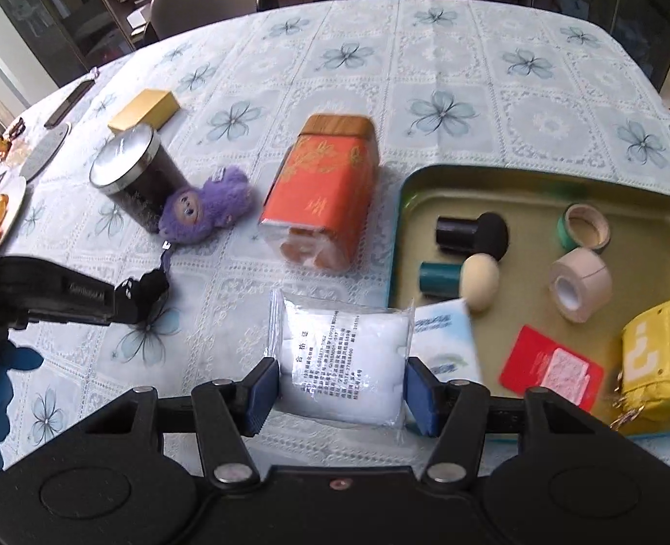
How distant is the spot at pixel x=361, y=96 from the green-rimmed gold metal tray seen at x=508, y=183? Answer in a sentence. The spot at pixel x=361, y=96 lies at a distance from the green-rimmed gold metal tray seen at x=508, y=183 of about 0.206 m.
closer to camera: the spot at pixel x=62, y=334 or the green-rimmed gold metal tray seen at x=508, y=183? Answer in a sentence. Of the spot at pixel x=62, y=334 and the green-rimmed gold metal tray seen at x=508, y=183, nearest the camera position is the green-rimmed gold metal tray seen at x=508, y=183.
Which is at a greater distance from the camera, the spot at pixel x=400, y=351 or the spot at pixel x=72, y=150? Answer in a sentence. Of the spot at pixel x=400, y=351 and the spot at pixel x=72, y=150, the more remote from the camera is the spot at pixel x=72, y=150.
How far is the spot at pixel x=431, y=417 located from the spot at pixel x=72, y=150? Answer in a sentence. The distance separating the spot at pixel x=431, y=417 and the spot at pixel x=72, y=150 is roughly 0.716 m.
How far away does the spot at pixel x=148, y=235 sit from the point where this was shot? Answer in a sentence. The camera sees the spot at pixel x=148, y=235 at a depth of 0.359 m.
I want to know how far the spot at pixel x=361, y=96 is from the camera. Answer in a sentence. The camera sees the spot at pixel x=361, y=96 at a depth of 0.388 m.
